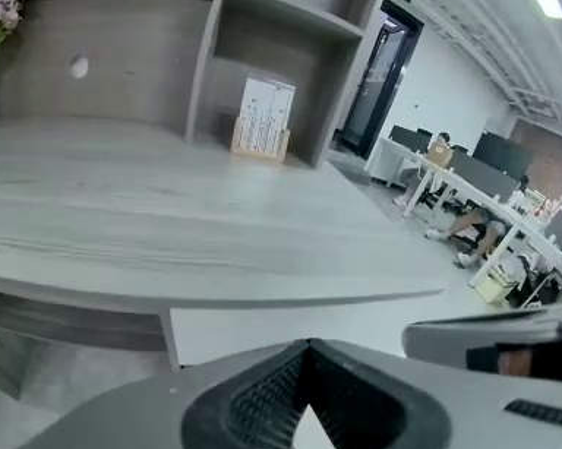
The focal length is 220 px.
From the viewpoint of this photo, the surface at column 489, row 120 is 299 centimeters away.
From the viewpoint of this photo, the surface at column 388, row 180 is 347 centimeters away.
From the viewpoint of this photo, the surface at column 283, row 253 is 19 centimeters away.
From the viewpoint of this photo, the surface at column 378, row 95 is 293 centimeters away.
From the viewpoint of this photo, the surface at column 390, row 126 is 304 centimeters away.
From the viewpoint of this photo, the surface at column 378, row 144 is 313 centimeters away.
